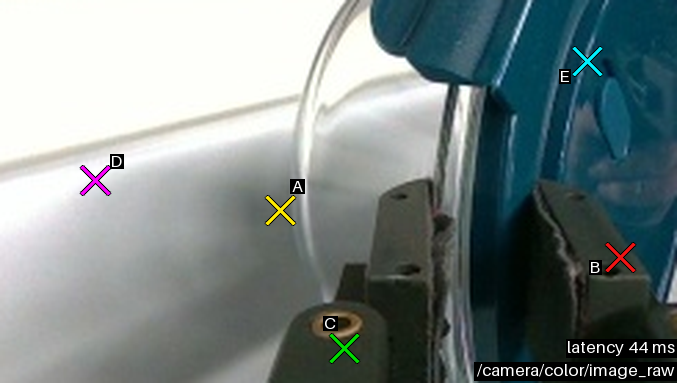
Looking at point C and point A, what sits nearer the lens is point C.
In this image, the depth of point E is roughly 0.126m.
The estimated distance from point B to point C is 0.039m.
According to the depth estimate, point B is 0.076m from the camera.
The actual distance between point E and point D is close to 0.180m.
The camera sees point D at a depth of 0.234m.
